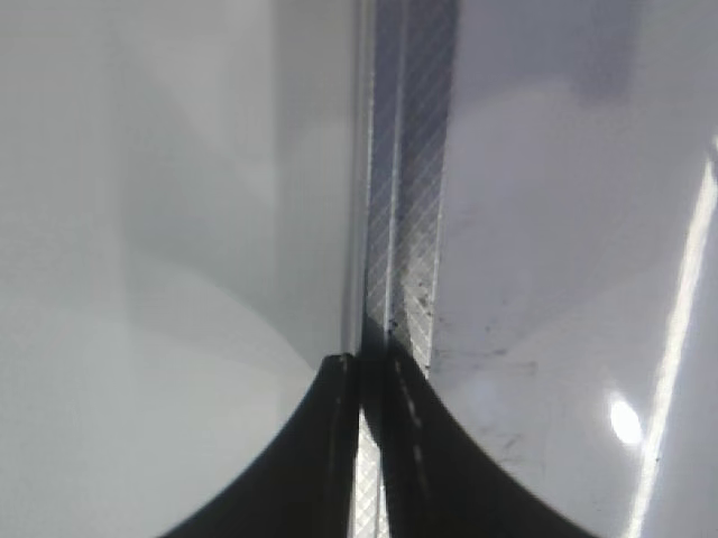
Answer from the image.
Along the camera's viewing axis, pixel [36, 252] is 0.12 m out.
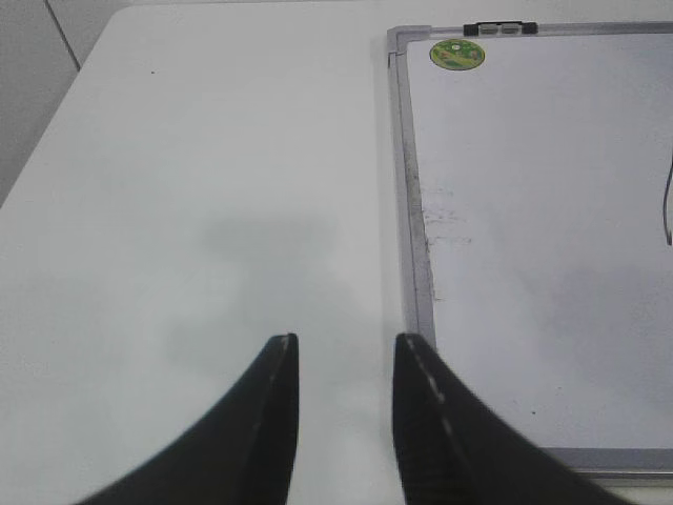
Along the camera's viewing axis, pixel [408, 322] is 0.35 m out.
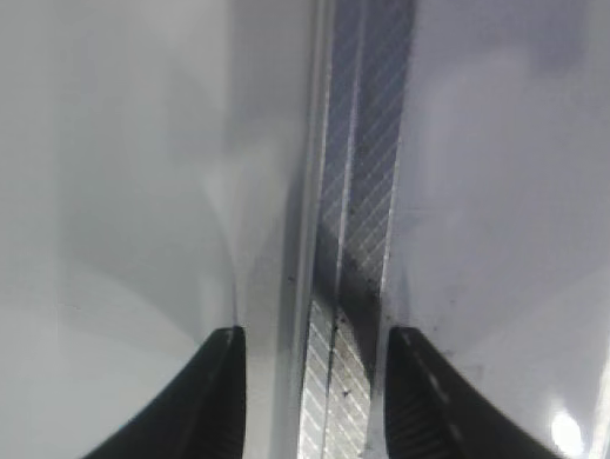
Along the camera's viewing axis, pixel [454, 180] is 0.13 m out.
